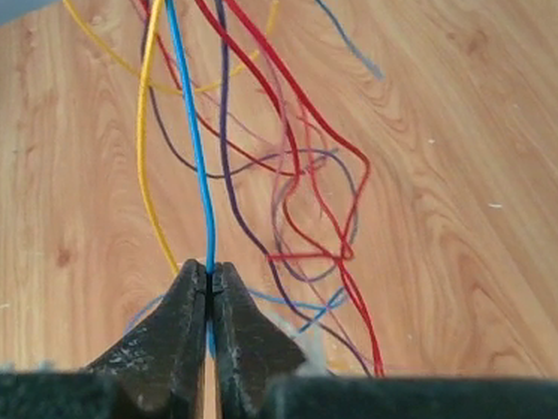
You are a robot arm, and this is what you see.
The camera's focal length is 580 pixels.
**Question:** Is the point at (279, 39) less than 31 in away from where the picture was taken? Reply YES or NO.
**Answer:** YES

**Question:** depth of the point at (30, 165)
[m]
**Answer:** 0.491

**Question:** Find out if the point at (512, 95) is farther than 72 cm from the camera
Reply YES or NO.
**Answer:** NO

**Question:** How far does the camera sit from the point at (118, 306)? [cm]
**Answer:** 39.7

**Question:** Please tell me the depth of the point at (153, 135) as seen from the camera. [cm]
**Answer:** 47.8

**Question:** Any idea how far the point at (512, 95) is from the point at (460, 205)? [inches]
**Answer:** 3.8

